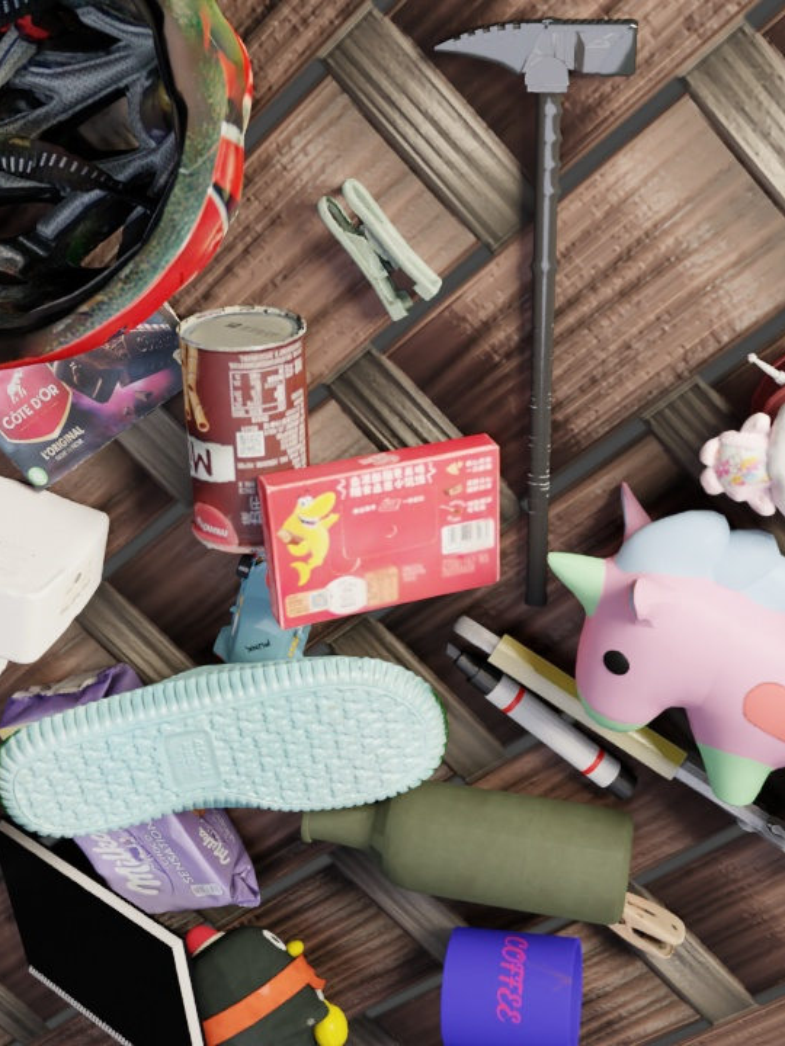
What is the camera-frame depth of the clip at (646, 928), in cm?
87.4
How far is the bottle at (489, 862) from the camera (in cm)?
84.5
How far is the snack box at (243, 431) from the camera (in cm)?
73.8
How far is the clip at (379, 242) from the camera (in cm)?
69.7
